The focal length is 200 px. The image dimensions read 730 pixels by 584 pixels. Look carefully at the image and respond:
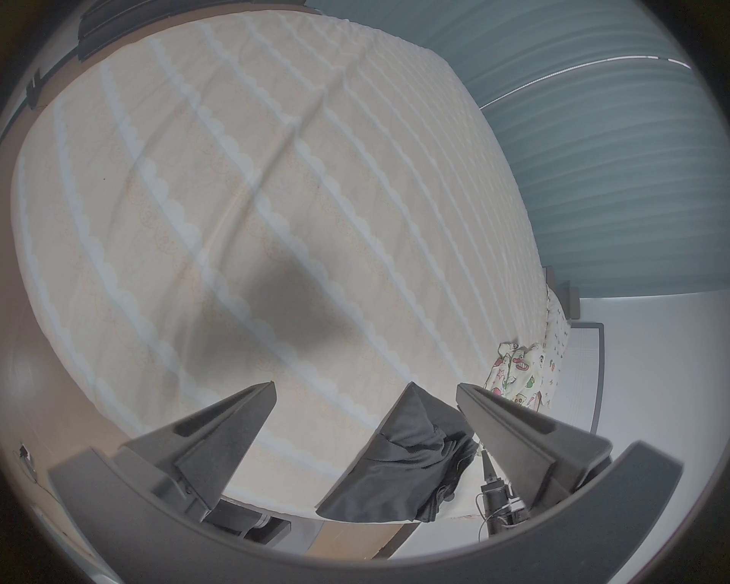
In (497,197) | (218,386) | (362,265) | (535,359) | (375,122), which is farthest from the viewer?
(497,197)

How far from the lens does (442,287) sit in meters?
0.30

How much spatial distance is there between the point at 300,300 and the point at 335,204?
108 millimetres

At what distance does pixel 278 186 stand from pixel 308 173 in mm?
37

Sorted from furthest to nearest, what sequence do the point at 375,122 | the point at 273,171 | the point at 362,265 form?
1. the point at 375,122
2. the point at 362,265
3. the point at 273,171

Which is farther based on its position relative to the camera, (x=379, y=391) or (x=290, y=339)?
(x=379, y=391)

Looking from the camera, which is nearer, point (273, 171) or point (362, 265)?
point (273, 171)

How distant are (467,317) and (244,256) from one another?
0.37 m

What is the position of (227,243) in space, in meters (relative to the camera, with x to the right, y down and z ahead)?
(-0.113, -0.040, 0.141)

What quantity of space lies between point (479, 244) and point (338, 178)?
1.155ft

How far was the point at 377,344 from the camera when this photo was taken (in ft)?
0.74

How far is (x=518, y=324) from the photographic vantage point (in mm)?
575

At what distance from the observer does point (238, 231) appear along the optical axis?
5.78 inches

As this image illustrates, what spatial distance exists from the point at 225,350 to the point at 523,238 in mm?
1055

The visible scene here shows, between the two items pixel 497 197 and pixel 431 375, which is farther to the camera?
pixel 497 197

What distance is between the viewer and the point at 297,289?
17.6 centimetres

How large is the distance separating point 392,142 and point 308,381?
343 millimetres

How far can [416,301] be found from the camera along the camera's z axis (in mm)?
266

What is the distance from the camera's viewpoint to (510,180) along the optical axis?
725 mm

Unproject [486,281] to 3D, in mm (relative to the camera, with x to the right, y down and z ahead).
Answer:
(286, -23, 412)

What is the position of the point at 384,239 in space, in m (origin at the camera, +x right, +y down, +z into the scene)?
(0.026, -0.064, 0.238)

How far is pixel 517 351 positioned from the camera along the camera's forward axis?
45.0cm

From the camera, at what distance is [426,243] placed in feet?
0.93
